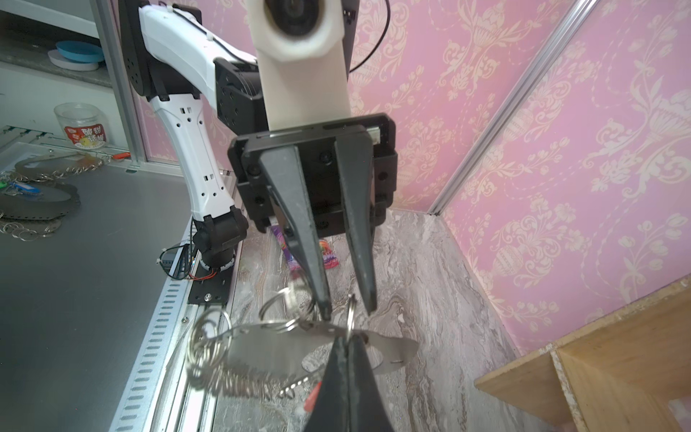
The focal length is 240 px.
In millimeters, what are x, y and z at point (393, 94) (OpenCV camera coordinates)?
(133, -311, 693)

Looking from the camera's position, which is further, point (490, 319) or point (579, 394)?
point (490, 319)

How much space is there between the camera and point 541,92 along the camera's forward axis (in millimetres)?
696

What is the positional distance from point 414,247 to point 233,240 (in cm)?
55.7

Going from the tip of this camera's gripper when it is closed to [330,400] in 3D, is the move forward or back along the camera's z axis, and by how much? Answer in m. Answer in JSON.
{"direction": "back", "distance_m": 0.030}

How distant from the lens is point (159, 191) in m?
0.625

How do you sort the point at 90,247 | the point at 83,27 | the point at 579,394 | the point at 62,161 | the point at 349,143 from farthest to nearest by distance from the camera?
the point at 62,161
the point at 83,27
the point at 90,247
the point at 579,394
the point at 349,143

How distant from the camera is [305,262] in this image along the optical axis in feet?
0.336

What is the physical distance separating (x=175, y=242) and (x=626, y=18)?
1113mm

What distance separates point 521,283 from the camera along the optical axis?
0.683 metres

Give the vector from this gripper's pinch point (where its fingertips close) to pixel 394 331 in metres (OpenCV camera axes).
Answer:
(0.112, 0.217, 0.478)

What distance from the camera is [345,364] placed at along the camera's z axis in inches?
3.01

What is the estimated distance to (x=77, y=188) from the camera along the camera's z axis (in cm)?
55.6

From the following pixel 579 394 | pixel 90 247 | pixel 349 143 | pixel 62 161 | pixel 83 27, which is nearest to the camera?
pixel 349 143

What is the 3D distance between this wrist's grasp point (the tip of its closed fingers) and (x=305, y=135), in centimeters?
10.8

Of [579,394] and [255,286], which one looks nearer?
[579,394]

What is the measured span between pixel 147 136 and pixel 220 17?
0.354 metres

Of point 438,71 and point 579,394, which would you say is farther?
point 438,71

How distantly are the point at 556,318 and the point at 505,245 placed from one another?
0.209 meters

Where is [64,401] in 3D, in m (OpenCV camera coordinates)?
(-0.394, 0.249, 0.338)

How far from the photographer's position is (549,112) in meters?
0.669

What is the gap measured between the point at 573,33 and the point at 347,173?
0.881 m

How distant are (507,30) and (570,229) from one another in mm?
499

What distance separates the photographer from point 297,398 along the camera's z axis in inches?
16.71

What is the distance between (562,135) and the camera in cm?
63.1

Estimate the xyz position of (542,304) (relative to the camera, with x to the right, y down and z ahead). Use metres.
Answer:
(0.505, 0.227, 0.629)

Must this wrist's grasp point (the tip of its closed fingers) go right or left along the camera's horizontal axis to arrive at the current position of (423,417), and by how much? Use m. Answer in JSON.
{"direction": "right", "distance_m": 0.148}
